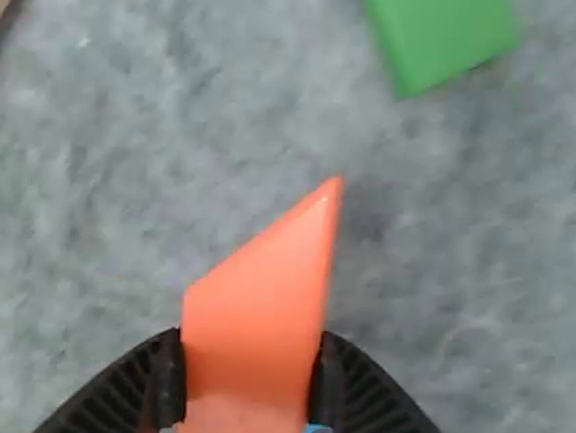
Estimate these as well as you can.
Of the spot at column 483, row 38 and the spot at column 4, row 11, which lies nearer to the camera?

the spot at column 4, row 11

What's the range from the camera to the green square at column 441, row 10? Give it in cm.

16.5 centimetres

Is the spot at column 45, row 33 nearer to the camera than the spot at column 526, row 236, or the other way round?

the spot at column 45, row 33

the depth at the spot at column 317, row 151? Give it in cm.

16.8 centimetres

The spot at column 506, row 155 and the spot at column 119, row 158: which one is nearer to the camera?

the spot at column 119, row 158

